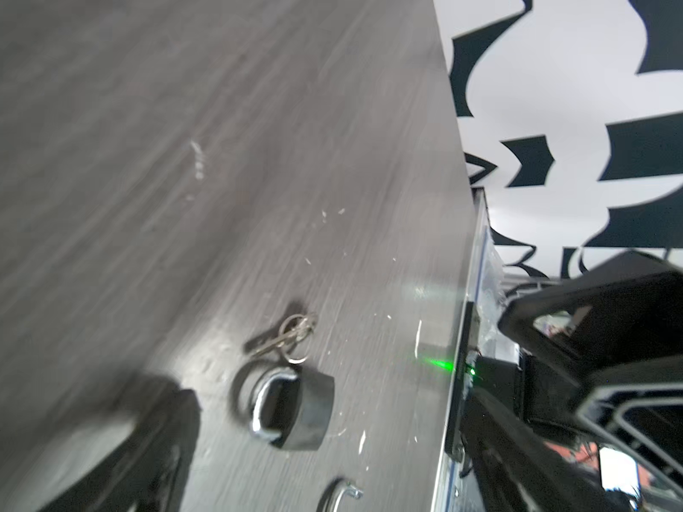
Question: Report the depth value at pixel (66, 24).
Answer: The depth is 6.6 cm.

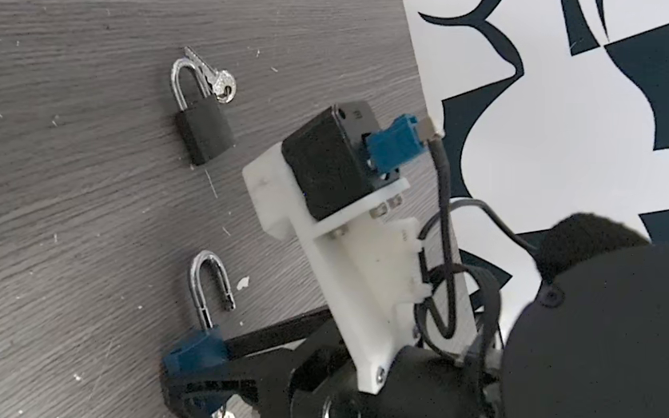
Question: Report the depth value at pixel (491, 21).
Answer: The depth is 66.0 cm.

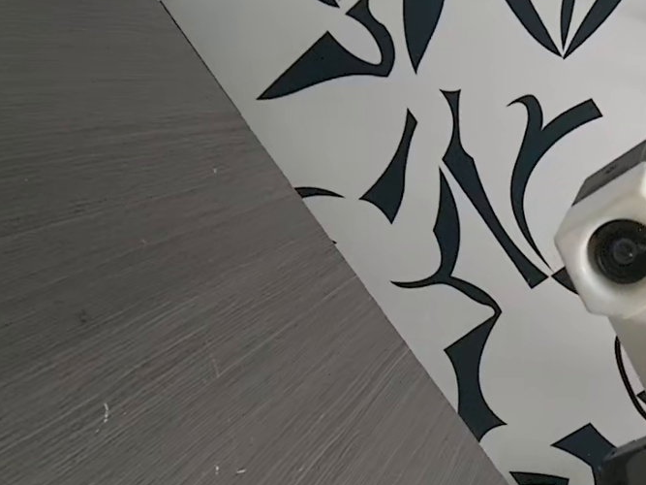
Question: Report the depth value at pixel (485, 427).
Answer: The depth is 76.2 cm.

